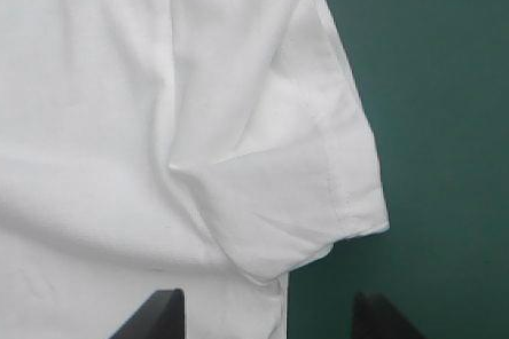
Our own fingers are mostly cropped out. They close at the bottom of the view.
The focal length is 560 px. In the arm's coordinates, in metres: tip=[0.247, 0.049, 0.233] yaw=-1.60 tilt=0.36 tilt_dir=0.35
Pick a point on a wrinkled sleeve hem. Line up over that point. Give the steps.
Wrinkled sleeve hem: pixel (291, 204)
Where the gripper would land: (301, 250)
Error right in the picture ≈ -0.005 m
Error up in the picture ≈ 0.020 m
Picture right, in the arm's axes = (cos(yaw), sin(yaw)) = (cos(-1.60), sin(-1.60)) = (-0.029, -1.000)
Picture up, in the arm's axes = (-sin(yaw), cos(yaw)) = (1.000, -0.029)
Move = error right × picture right + error up × picture up = -0.005 × (-0.029, -1.000) + 0.020 × (1.000, -0.029) = (0.020, 0.004) m
Target = tip + move = (0.247, 0.049) + (0.020, 0.004) = (0.267, 0.053) m
Length of the move = √(0.020² + 0.004²) = 0.02040 m
Lined up before the move (within 0.02 m)? 0.02040 ≥ 0.02, so no
